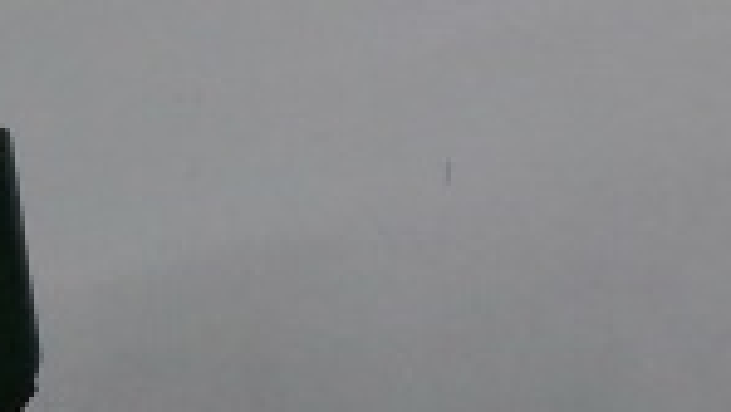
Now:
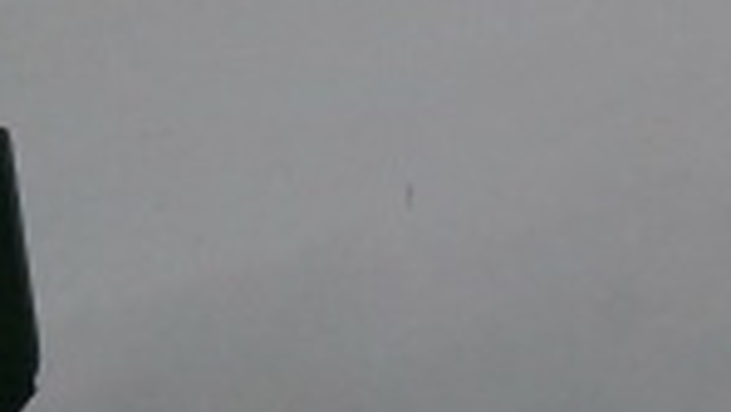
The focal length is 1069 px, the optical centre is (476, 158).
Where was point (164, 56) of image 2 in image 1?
[194, 20]
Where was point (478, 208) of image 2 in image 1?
[510, 188]
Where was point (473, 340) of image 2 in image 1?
[502, 324]
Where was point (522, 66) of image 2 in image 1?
[559, 44]
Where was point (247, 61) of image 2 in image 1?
[279, 28]
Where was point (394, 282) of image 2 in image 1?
[423, 260]
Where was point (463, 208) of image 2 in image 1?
[495, 188]
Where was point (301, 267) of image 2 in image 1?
[328, 241]
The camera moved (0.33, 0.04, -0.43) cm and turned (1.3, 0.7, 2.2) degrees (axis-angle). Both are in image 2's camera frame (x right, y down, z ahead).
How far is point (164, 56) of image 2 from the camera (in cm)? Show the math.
Match in image 1: (194, 20)
Lens distortion: small
Without the rotation = (194, 20) rotated by (-1.3, -0.7, -2.2) degrees = (176, 55)
Disparity in x = 176 - 164 = 12 px
Pixels from centre = 176 - 476 = -300 px
Depth = (focal length * move right - pixels from centre * move ahead) / disparity = (1069 * 0.33 - (-300) * (-0.43)) / 12 = (352.77 - 129) / 12 = 223.77 / 12 = 18.6 cm
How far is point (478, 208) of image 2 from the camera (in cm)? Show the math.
Match in image 1: (510, 188)
Lens distortion: small
Without the rotation = (510, 188) rotated by (-1.3, -0.7, -2.2) degrees = (499, 211)
Disparity in x = 499 - 478 = 21 px
Pixels from centre = 499 - 476 = 23 px
Depth = (focal length * move right - pixels from centre * move ahead) / disparity = (1069 * 0.33 - 23 * (-0.43)) / 21 = (352.77 - (-9.89)) / 21 = 362.66 / 21 = 17.3 cm
